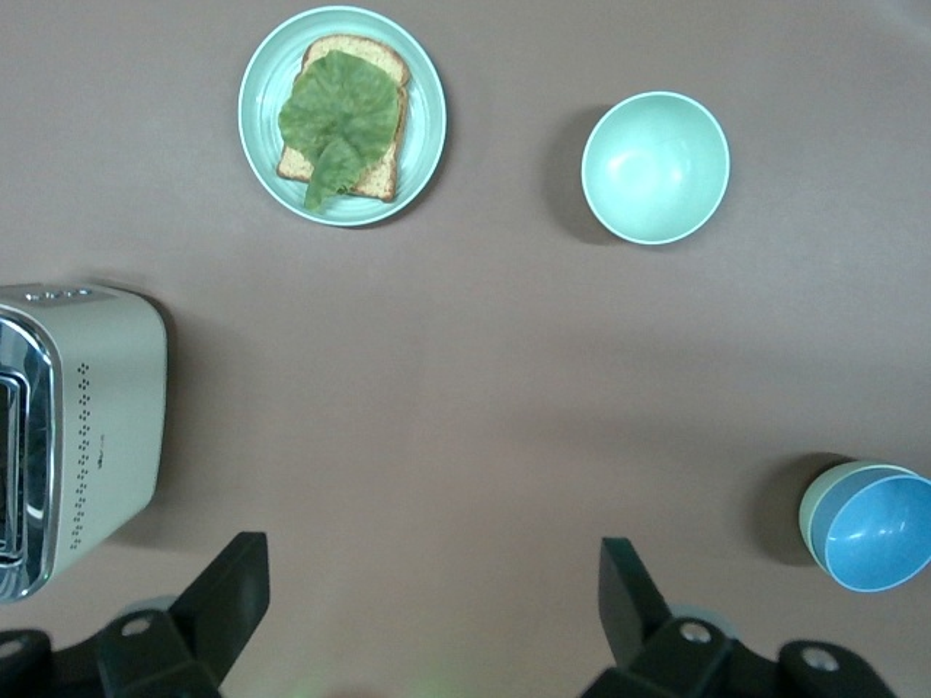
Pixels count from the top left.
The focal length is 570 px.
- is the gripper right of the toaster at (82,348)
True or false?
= True.
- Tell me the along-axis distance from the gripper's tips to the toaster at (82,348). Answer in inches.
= 11.7
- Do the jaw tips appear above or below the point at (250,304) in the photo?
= Below.
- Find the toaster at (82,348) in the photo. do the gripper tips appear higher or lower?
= Lower.
